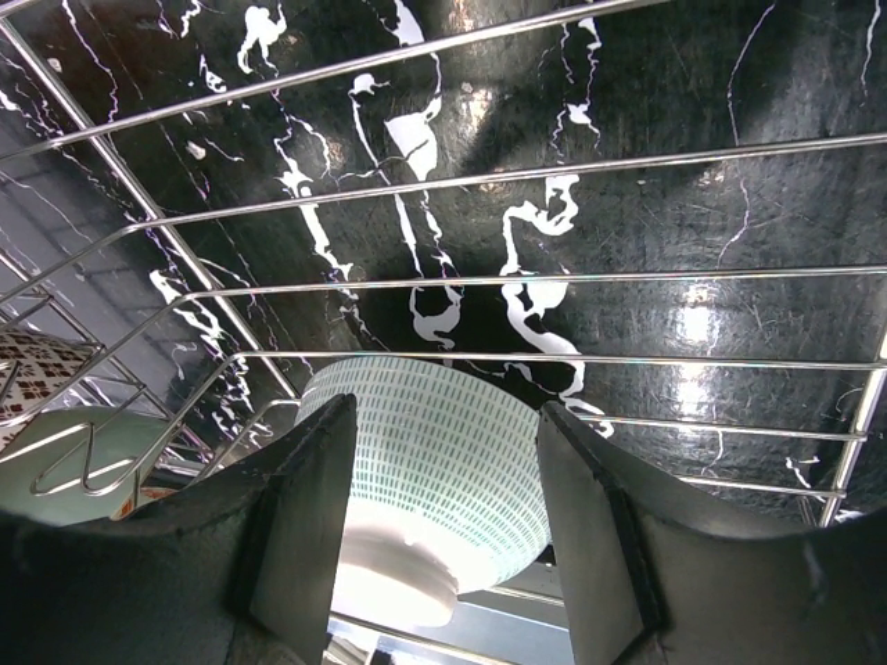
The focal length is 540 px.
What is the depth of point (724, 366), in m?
0.18
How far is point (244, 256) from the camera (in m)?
0.21
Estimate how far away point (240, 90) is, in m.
0.15
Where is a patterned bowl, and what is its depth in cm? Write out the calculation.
Pixel: (445, 520)
Edges: (412, 360), (439, 623)
Size in the image = √((439 - 412)² + (623 - 360)²) = 264 px
Physical size ≈ 8.7 cm
Depth = focal length × physical size / size in the image = 540 × 8.7 / 264 = 17.8 cm
